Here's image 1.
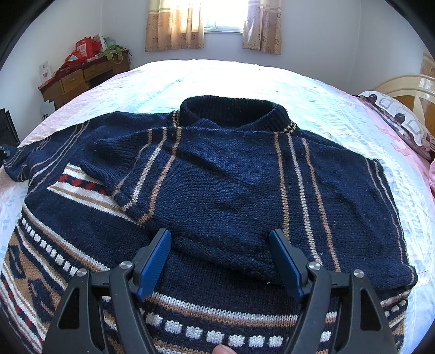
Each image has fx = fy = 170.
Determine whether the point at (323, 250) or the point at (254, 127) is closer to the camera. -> The point at (323, 250)
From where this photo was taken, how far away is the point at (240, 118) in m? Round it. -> Approximately 0.20 m
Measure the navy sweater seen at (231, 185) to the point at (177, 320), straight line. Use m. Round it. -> Approximately 0.10 m
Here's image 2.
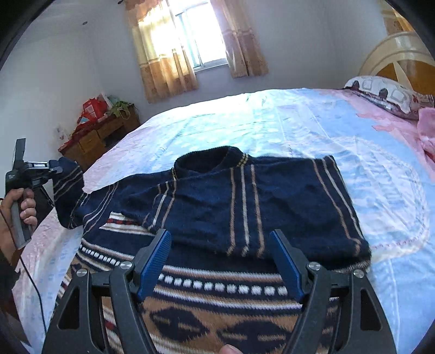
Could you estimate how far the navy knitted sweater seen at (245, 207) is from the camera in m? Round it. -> Approximately 0.22 m
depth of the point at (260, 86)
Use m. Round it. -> Approximately 1.56 m
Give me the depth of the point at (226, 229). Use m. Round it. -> Approximately 0.20 m
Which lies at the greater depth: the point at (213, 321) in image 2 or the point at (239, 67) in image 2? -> The point at (239, 67) in image 2
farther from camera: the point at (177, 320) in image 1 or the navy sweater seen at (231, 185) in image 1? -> The navy sweater seen at (231, 185) in image 1
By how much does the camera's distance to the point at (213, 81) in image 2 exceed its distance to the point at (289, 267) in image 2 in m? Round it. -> Approximately 1.58 m
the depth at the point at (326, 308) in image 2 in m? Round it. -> Approximately 0.04 m
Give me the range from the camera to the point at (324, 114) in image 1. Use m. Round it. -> Approximately 0.30 m
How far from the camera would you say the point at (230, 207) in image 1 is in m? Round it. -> Approximately 0.12 m
